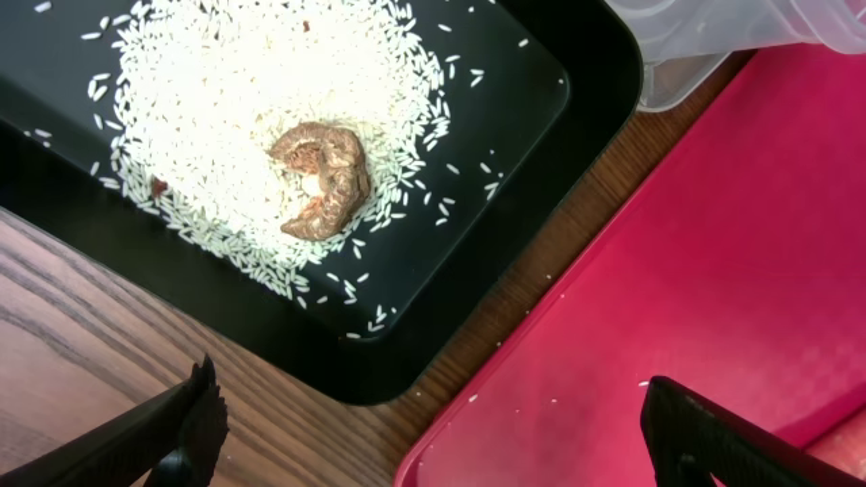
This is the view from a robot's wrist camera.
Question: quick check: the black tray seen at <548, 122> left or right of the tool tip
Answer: right

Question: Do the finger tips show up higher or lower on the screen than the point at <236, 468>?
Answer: higher

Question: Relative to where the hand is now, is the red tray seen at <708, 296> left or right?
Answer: right

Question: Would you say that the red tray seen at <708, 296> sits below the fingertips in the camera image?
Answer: no

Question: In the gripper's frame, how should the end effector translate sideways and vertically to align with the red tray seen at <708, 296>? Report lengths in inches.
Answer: right 6.2, then down 2.5

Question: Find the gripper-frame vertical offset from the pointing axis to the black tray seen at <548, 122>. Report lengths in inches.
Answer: up 1.3

